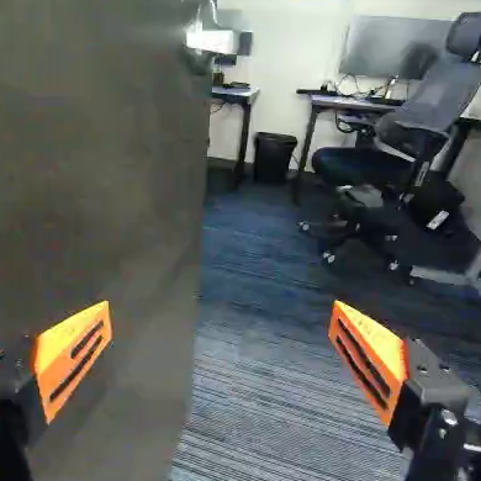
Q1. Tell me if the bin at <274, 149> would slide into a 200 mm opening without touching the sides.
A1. no

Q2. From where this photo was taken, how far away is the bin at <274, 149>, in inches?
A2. 100.4

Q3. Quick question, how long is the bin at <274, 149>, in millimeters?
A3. 416

